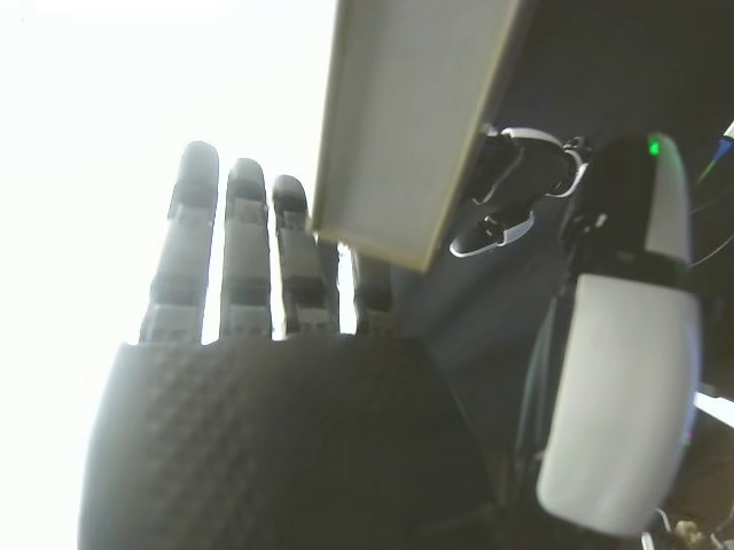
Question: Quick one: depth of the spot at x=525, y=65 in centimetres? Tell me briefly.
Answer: The estimated depth of the spot at x=525, y=65 from the camera is 62.3 centimeters.

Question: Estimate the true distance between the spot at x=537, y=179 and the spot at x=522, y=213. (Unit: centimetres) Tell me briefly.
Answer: Measured in 3D, the distance from the spot at x=537, y=179 to the spot at x=522, y=213 is 4.5 centimeters.

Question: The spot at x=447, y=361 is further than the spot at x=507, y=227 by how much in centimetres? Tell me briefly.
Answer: In this image, the spot at x=447, y=361 is behind the spot at x=507, y=227 by roughly 51.3 centimeters.

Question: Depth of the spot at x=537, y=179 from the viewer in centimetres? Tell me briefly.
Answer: The camera sees the spot at x=537, y=179 at a depth of 39.7 centimeters.

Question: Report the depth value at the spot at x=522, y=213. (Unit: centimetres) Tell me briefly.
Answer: The spot at x=522, y=213 lies at roughly 42.9 centimeters from the camera.

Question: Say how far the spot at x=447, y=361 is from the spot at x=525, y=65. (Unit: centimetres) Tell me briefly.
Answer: The distance of the spot at x=447, y=361 from the spot at x=525, y=65 is about 66.3 centimeters.

